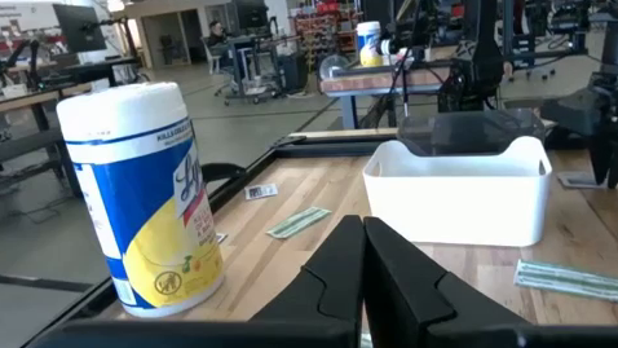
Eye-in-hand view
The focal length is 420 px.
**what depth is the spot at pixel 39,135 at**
3.14 m

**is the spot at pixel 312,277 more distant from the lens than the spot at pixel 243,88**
no

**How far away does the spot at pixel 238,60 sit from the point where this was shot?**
4.87 m

